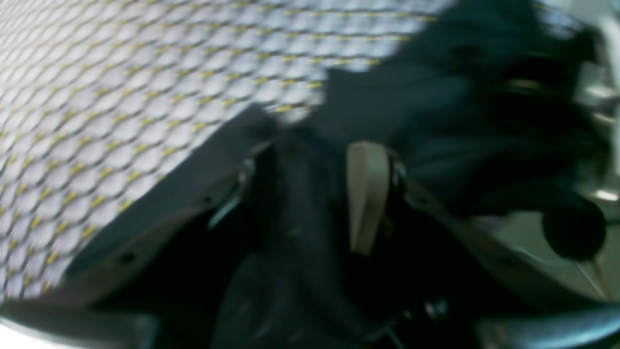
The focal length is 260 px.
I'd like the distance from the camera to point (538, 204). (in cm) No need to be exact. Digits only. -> 15
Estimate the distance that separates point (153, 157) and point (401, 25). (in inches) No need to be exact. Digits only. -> 10
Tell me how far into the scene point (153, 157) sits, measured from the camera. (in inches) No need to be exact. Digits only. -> 10
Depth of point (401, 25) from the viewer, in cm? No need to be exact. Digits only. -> 25
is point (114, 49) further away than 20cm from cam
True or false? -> True.
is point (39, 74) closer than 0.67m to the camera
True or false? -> True.
